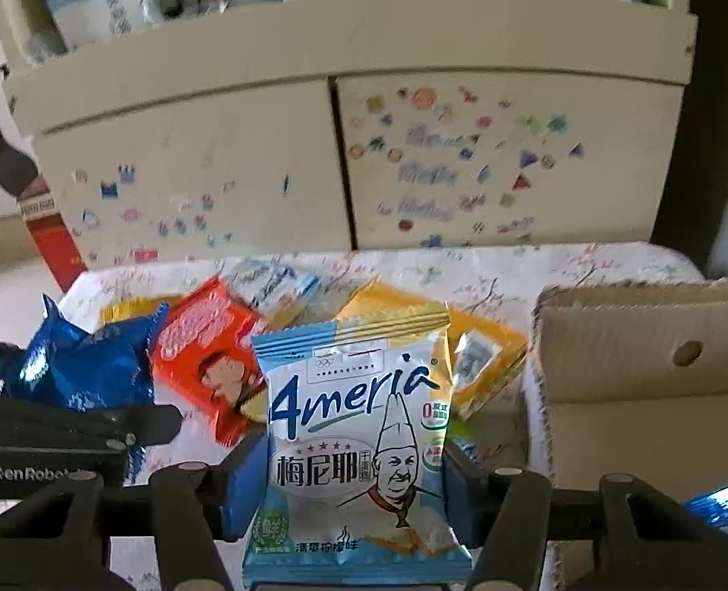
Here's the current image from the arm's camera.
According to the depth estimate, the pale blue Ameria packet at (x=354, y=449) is 12.8 centimeters from the camera.
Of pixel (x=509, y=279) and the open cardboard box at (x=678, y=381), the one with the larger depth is pixel (x=509, y=279).
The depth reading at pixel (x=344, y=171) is 38.0 centimeters.
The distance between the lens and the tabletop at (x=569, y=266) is 37.4 centimeters.
